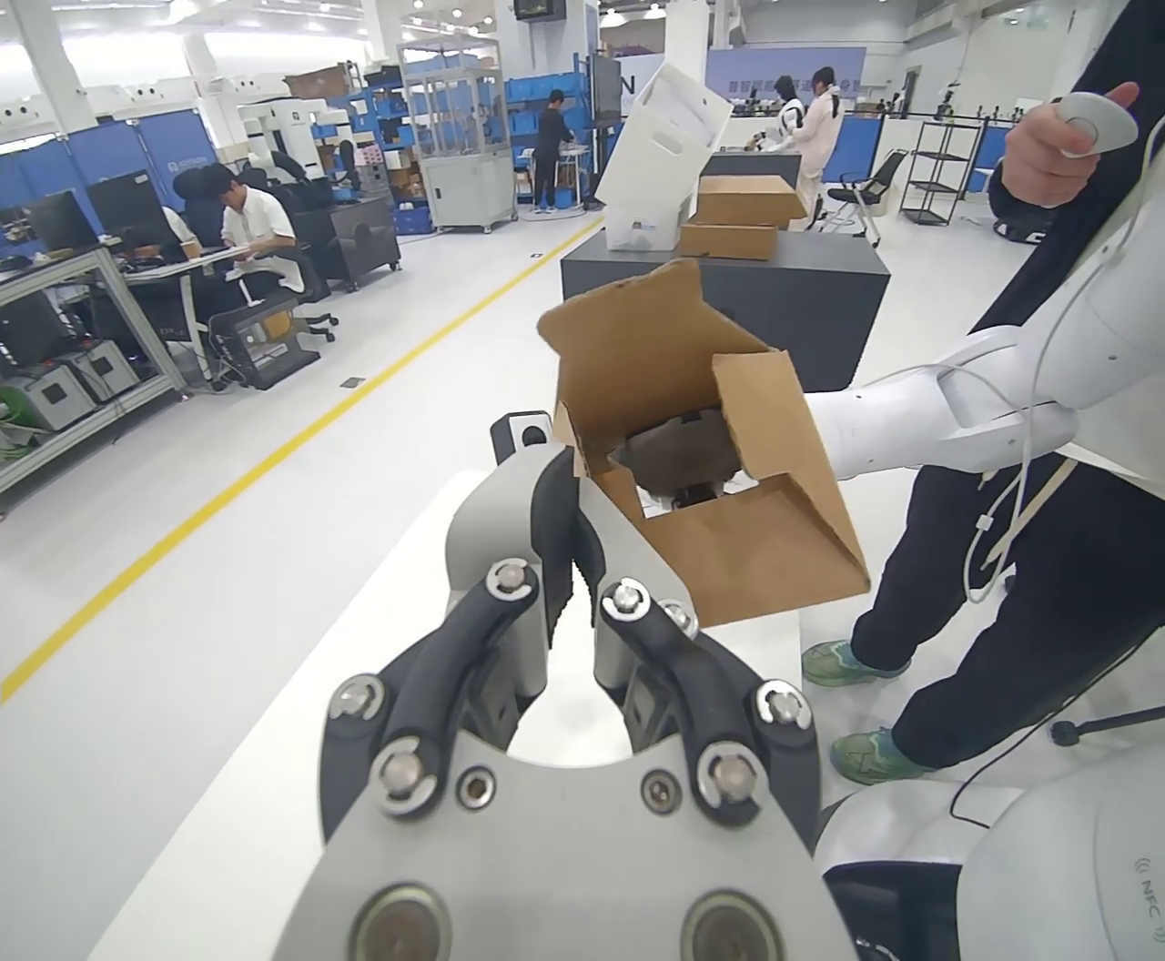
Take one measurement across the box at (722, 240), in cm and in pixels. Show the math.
Actual size ≈ 21.5 cm
Endpoints: (680, 237), (775, 244)
Apparent size = √((775 − 680)² + (244 − 237)²) = 95 px
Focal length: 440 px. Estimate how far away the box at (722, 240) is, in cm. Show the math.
Distance = focal length × actual size / apparent size = 440 × 21.5 / 95 = 99.6 cm
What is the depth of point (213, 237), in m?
2.705
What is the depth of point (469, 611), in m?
0.084
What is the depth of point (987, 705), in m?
0.683
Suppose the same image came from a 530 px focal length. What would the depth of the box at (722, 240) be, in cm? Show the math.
Distance = focal length × actual size / apparent size = 530 × 21.5 / 95 = 119.9 cm
